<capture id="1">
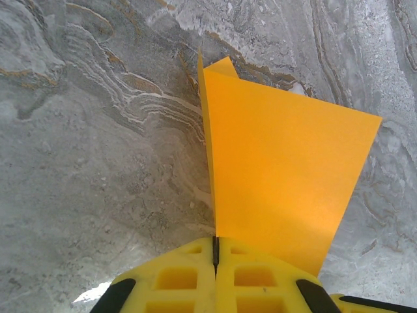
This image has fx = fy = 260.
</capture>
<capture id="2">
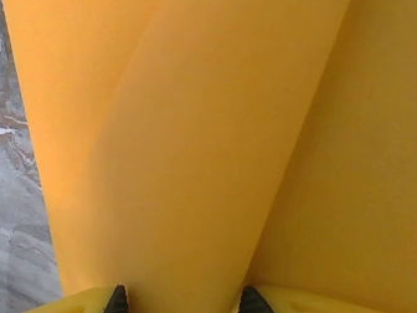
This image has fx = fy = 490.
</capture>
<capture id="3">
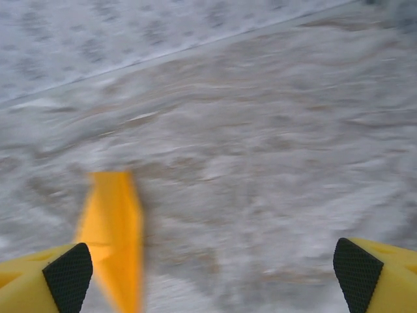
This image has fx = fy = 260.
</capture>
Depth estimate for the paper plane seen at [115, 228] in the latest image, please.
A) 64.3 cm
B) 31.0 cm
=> B)
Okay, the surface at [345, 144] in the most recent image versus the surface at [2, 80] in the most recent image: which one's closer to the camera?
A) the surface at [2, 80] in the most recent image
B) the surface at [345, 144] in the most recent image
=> B)
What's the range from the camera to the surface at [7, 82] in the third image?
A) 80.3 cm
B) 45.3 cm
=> B)
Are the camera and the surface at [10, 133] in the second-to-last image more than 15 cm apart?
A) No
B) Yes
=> A)
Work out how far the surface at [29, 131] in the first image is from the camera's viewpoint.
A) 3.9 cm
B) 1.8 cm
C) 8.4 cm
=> C)
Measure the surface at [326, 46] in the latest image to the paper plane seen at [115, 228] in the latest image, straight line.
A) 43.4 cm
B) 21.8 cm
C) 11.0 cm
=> A)
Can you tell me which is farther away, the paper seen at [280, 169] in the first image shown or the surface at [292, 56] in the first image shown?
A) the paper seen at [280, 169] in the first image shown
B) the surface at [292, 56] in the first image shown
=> B)
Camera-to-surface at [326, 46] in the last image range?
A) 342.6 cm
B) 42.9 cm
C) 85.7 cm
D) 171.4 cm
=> B)
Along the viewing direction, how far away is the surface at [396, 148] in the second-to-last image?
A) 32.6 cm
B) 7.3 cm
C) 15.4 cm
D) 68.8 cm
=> B)
